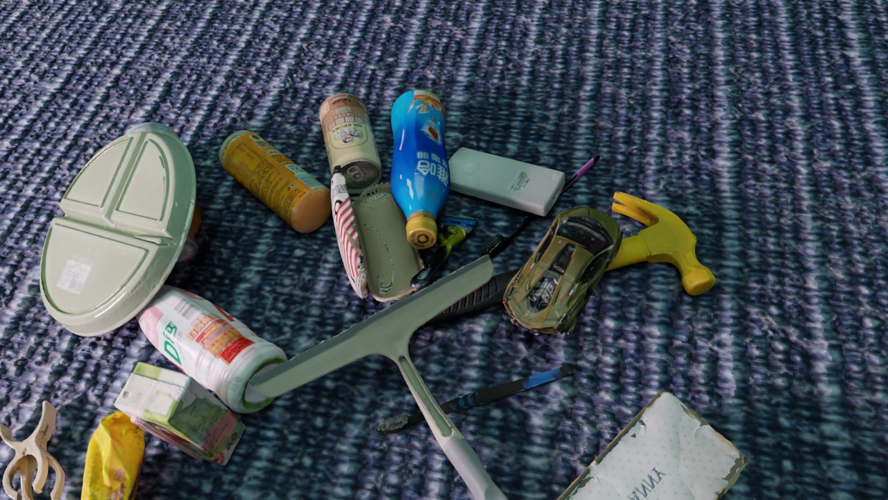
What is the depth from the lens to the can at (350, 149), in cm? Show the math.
Edge pixels: (336, 93), (361, 192)
Actual size across the line of sight: about 11.9 cm
Apparent size = sqrt((361 - 336)^2 + (192 - 93)^2) = 102 px
Focal length: about 640 px
Distance from the camera = focal length * actual size / apparent size = 640 * 11.9 / 102 = 74.7 cm
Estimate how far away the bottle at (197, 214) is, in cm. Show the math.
Edge pixels: (141, 122), (194, 255)
Actual size across the line of sight: about 16.3 cm
Apparent size = sqrt((194 - 141)^2 + (255 - 122)^2) = 143 px
Distance from the camera = focal length * actual size / apparent size = 640 * 16.3 / 143 = 73.0 cm
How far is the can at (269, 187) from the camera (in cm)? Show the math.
Edge pixels: (226, 139), (326, 221)
Actual size across the line of sight: about 14.7 cm
Apparent size = sqrt((326 - 226)^2 + (221 - 139)^2) = 129 px
Distance from the camera = focal length * actual size / apparent size = 640 * 14.7 / 129 = 72.9 cm
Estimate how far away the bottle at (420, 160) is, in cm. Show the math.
Edge pixels: (421, 89), (420, 249)
Actual size across the line of sight: about 17.3 cm
Apparent size = sqrt((421 - 420)^2 + (249 - 89)^2) = 160 px
Distance from the camera = focal length * actual size / apparent size = 640 * 17.3 / 160 = 69.2 cm
